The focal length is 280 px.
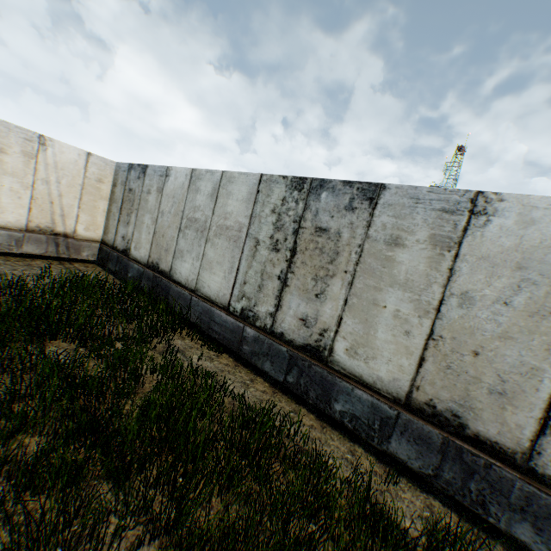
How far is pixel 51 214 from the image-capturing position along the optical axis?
8.85 m

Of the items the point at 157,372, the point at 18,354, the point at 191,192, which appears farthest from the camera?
the point at 191,192

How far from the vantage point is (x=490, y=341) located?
10.6 feet

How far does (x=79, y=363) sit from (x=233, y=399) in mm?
2313

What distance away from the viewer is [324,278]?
457cm

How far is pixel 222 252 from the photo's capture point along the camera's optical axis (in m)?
6.12

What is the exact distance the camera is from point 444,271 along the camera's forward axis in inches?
140

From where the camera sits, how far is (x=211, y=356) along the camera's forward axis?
554 centimetres

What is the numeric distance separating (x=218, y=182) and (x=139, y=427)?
203 inches

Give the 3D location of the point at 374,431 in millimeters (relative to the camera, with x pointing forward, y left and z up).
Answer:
(3893, -1405, -2208)

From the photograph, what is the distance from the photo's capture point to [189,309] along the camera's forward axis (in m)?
6.64

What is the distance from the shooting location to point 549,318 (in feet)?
9.63

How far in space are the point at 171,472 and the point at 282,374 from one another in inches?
100

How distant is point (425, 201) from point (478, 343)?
6.26 feet

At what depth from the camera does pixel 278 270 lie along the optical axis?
203 inches

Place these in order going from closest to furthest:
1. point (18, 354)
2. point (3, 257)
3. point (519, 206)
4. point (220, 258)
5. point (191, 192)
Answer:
1. point (519, 206)
2. point (18, 354)
3. point (220, 258)
4. point (191, 192)
5. point (3, 257)

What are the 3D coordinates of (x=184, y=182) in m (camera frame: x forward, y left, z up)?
(7.20, 2.37, 2.44)

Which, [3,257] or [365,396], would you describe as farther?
[3,257]

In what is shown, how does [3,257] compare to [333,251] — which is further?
[3,257]

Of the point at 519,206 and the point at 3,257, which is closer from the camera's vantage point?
the point at 519,206

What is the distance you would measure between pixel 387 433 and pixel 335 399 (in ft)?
2.71

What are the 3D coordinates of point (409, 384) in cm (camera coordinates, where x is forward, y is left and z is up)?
(370, -180, -146)

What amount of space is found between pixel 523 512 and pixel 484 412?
986 millimetres
